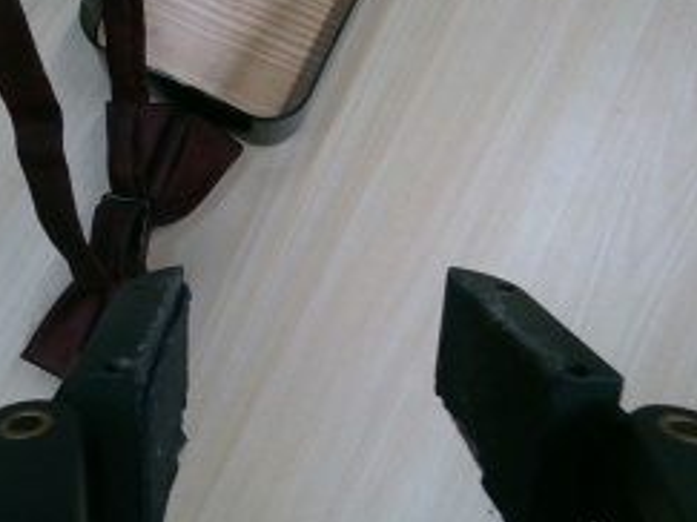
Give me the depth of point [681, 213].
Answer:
11.6 inches.
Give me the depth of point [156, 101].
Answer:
10.3 inches.
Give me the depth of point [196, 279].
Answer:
10.0 inches.
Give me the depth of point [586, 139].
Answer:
11.6 inches.
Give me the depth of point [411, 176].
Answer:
10.9 inches.
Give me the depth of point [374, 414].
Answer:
10.1 inches.
